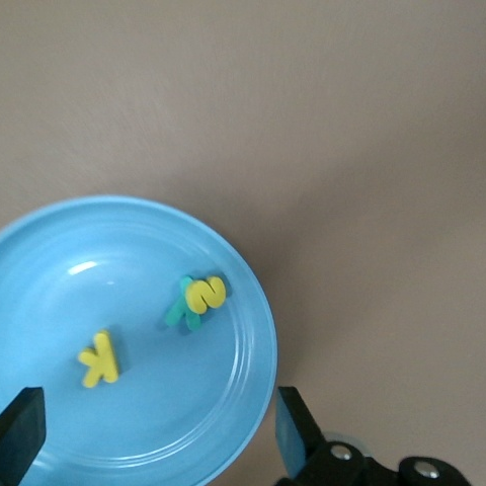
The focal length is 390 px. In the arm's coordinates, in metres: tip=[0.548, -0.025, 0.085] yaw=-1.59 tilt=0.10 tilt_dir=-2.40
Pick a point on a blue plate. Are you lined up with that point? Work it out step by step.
Blue plate: pixel (12, 303)
Spot straight below the gripper: (161, 323)
Error right in the image ≈ -0.090 m
Error up in the image ≈ 0.017 m
Image right, in the arm's axes = (cos(yaw), sin(yaw)) = (cos(-1.59), sin(-1.59)) = (-0.019, -1.000)
Image up, in the arm's axes = (-sin(yaw), cos(yaw)) = (1.000, -0.019)
Move = error right × image right + error up × image up = -0.090 × (-0.019, -1.000) + 0.017 × (1.000, -0.019) = (0.019, 0.090) m
Goal = tip + move = (0.548, -0.025) + (0.019, 0.090) = (0.567, 0.065) m
Distance to move = √(0.019² + 0.090²) = 0.092 m
Lined up (within 0.02 m)? 0.092 ≥ 0.02, so no
